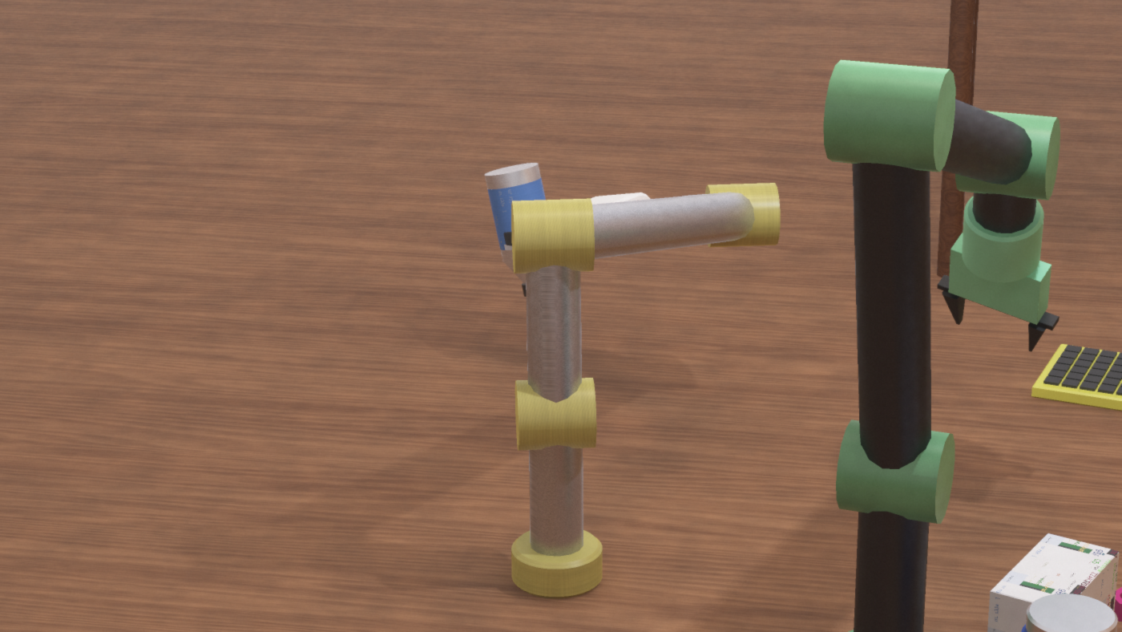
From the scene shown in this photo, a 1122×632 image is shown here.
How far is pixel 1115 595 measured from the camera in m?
1.982

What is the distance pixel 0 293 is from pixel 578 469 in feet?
3.362

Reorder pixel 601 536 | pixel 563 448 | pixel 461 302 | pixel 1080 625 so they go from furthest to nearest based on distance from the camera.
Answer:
1. pixel 461 302
2. pixel 601 536
3. pixel 563 448
4. pixel 1080 625

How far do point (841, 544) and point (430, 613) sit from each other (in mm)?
390

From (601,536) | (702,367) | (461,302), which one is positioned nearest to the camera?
(601,536)

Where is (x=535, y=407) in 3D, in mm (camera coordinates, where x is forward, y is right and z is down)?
(1968, -22, 78)

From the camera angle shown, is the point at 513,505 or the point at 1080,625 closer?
the point at 1080,625

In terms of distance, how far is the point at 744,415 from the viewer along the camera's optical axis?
2.391 m

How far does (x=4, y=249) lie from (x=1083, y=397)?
134.7 centimetres

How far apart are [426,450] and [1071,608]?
0.793 m

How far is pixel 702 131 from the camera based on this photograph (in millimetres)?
3343

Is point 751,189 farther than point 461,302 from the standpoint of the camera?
No

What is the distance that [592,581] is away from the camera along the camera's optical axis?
2.028 meters

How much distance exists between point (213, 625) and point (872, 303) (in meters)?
0.663

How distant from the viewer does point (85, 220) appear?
299.9cm

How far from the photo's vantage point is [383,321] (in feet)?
8.699

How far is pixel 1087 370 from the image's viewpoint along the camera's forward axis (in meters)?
2.454

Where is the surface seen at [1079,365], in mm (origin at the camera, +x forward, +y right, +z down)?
(2463, 554, 53)

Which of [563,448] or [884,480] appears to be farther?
[563,448]

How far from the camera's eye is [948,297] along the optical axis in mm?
2165

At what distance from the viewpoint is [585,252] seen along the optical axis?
192.7 centimetres

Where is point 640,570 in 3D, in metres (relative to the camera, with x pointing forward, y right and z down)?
(2.070, 0.072, 0.228)

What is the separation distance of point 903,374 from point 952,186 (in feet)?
3.427
